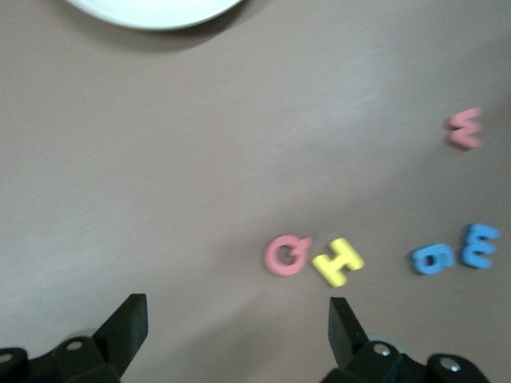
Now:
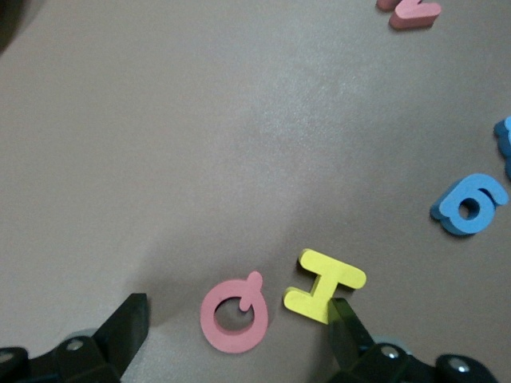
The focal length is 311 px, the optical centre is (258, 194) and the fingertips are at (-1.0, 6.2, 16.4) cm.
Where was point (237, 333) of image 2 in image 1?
[282, 266]
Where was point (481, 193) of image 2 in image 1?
[442, 255]
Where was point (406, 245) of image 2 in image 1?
[388, 263]
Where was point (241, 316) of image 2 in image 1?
[287, 257]
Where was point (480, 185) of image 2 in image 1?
[443, 251]
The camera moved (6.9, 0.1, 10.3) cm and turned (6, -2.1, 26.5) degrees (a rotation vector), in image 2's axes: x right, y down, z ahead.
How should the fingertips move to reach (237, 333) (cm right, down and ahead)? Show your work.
Same point in image 1: (282, 266)
Lens distortion: small
Without the rotation = (282, 266) rotated by (-6, 2.1, -26.5) degrees = (332, 279)
Parallax in x = 332 - 237 = 95 px
Pixels from centre = 332 - 258 = 74 px
Depth = (focal length · move right - pixels from centre · move ahead) / parallax = (311 · 6.9 - 74 · 10.3) / 95 = (2145.9 - 762.2) / 95 = 1383.7 / 95 = 14.6 cm
Right of the camera = (x - centre x) · depth / focal length = (237 - 258) · 14.6 / 311 = -1.0 cm
Down from the camera = (y - centre y) · depth / focal length = (333 - 194) · 14.6 / 311 = 6.5 cm
From the fingertips = (right, down, depth) - fingertips = (-1.0, 6.5, 14.6) - (-1.0, 6.2, 16.4) = (0.0, 0.3, -1.8) cm
If I closed now, would that point be between the fingertips? yes
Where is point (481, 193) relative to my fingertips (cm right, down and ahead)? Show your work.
Same point in image 1: (442, 255)
Lens distortion: small
Without the rotation = (442, 255) rotated by (-6, 2.1, -26.5) degrees = (475, 195)
Parallax in x = 475 - 481 = -6 px, too small to triangulate
Depth by eye ≈ 15.2 cm
Right of the camera ≈ 11.1 cm
Down from the camera ≈ -0.1 cm
From the fingertips = (right, down, depth) - fingertips = (11.1, -0.1, 15.2) - (-1.0, 6.2, 16.4) = (12.1, -6.3, -1.2) cm
If I closed now, would that point be between the fingertips? no
